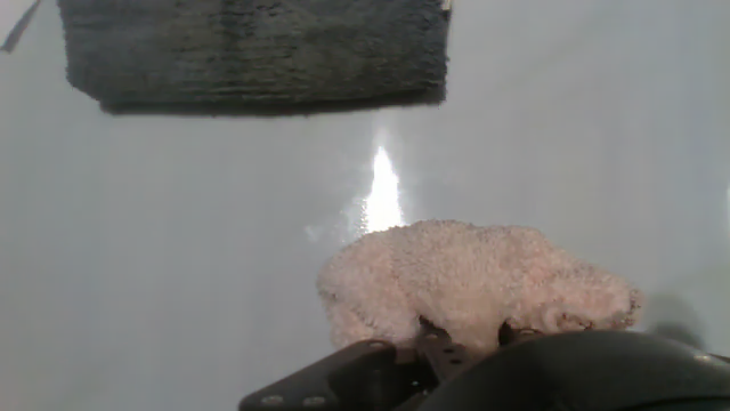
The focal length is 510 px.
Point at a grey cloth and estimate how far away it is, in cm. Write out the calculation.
Pixel: (265, 51)
Edges: (66, 52), (445, 52)
Apparent size = 445 - 66 = 379 px
Physical size ≈ 18.5 cm
Depth = focal length * physical size / apparent size = 510 * 18.5 / 379 = 24.9 cm
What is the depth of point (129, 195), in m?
0.274
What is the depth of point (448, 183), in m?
0.269
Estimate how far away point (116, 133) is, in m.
0.281
